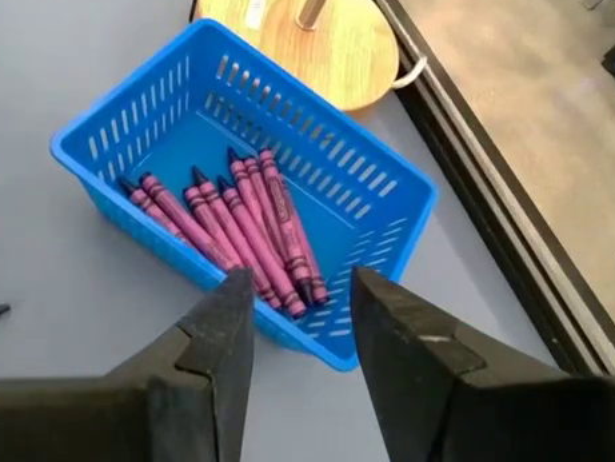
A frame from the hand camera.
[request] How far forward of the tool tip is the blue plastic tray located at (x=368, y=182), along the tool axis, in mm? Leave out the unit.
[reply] 136
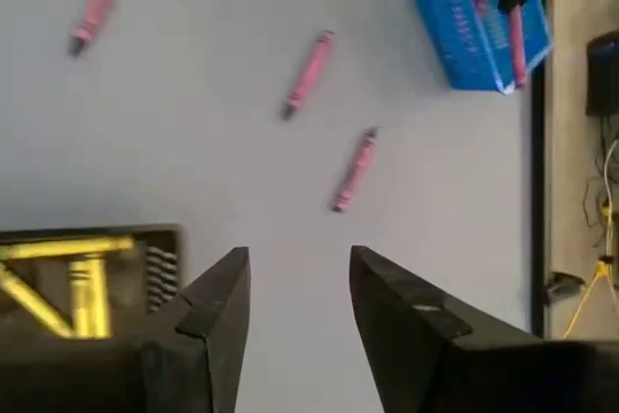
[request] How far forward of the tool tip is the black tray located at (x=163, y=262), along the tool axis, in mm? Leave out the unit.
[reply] 116
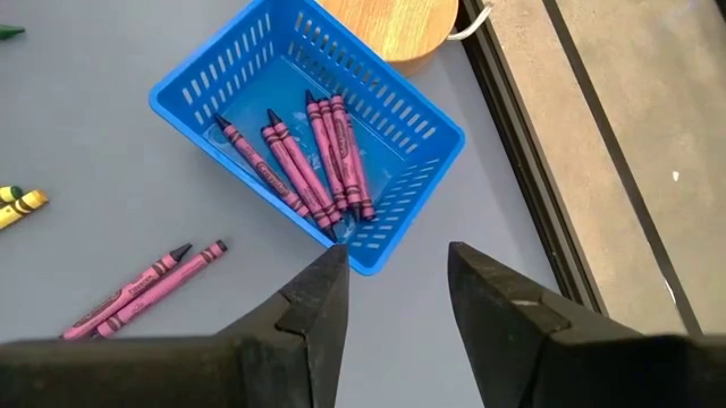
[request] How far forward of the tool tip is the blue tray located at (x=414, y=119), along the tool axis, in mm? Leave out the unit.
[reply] 156
